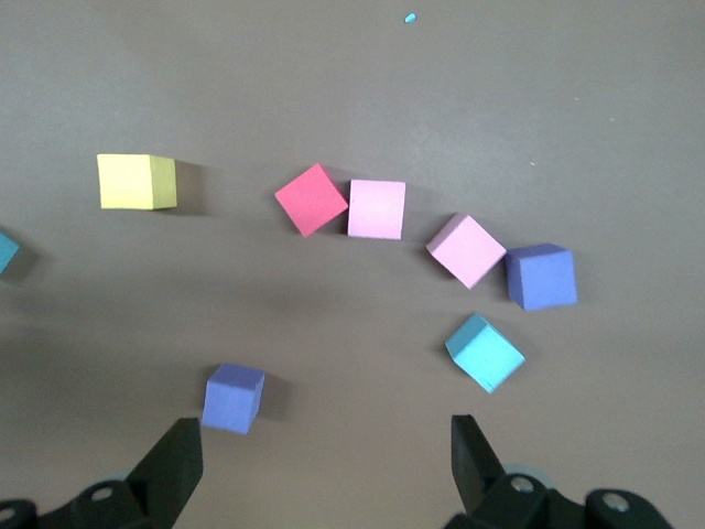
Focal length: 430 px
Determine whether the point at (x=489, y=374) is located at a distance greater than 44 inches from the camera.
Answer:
No.
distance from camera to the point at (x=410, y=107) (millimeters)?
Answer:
Approx. 507 millimeters.
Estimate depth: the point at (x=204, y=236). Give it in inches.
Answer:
Approx. 21.4 inches.
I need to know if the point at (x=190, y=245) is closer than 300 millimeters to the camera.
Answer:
No.
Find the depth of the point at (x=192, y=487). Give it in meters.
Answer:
Approx. 0.139 meters.
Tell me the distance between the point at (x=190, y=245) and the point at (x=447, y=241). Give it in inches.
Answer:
Approx. 12.7 inches.
